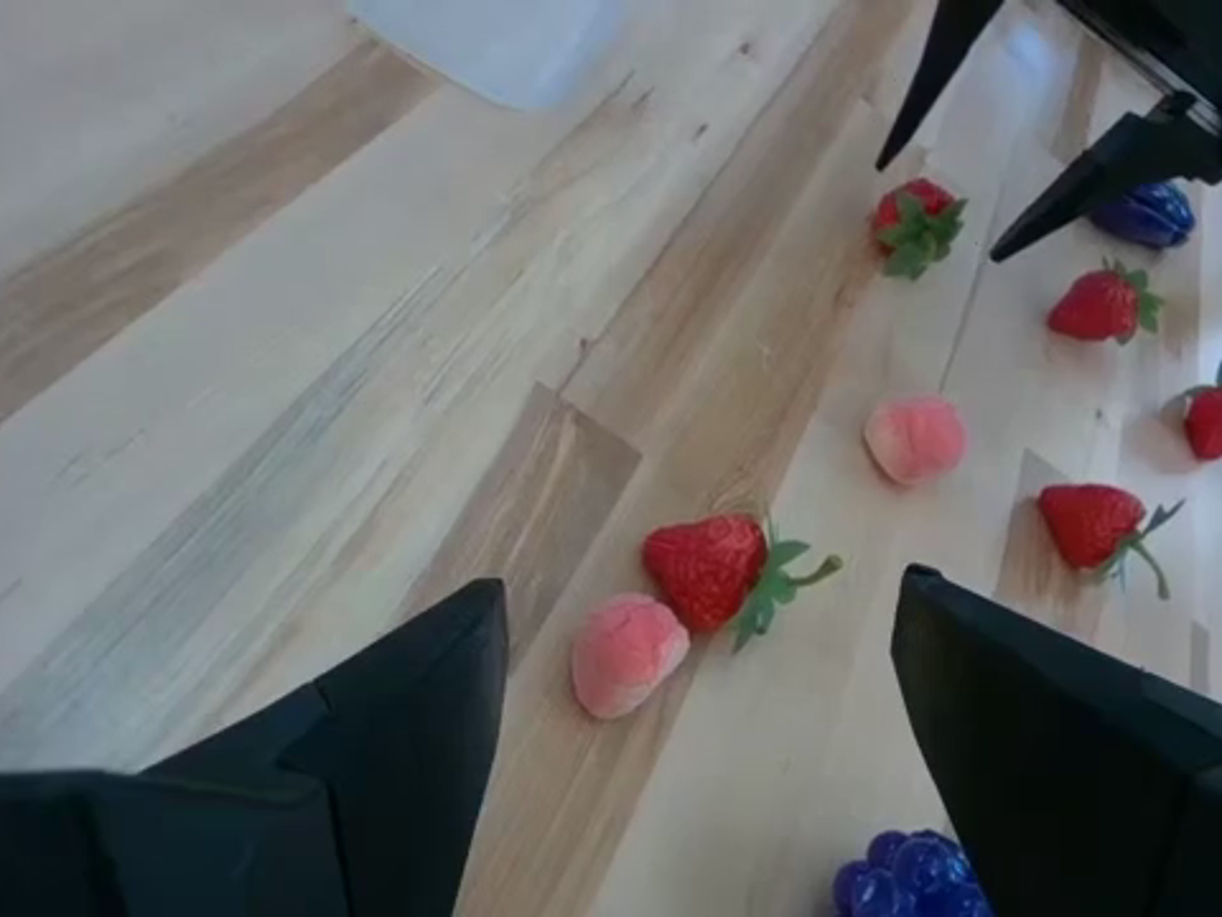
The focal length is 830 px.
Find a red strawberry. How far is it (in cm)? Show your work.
Pixel: (1106, 306)
Endpoints: (1101, 341), (1106, 262)
Span in pixels = √((1106 - 1101)² + (341 - 262)²) = 79 px
Actual span ≈ 3.6 cm
Depth = focal length × actual span / span in pixels = 830 × 3.6 / 79 = 37.8 cm
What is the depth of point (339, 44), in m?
0.285
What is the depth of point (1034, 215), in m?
0.322
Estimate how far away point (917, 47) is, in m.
0.458
